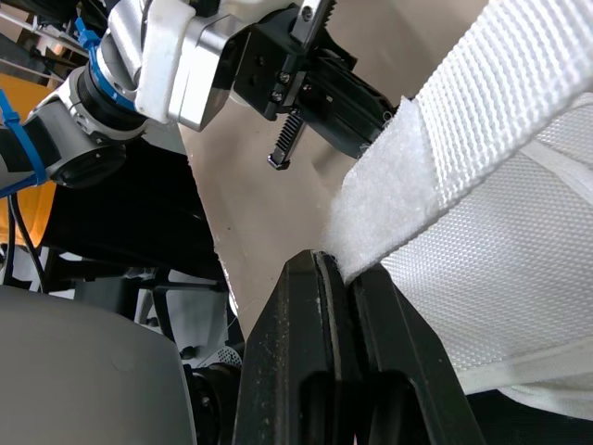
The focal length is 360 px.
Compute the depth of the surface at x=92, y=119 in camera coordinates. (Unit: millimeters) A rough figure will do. 265 mm
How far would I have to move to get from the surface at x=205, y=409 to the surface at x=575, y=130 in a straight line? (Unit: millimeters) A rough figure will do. 345 mm
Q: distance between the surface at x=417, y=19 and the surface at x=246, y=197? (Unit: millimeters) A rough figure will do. 165 mm
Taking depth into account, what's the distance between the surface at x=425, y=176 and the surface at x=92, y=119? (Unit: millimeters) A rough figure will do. 280 mm
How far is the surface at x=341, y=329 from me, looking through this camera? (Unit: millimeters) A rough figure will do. 63 mm
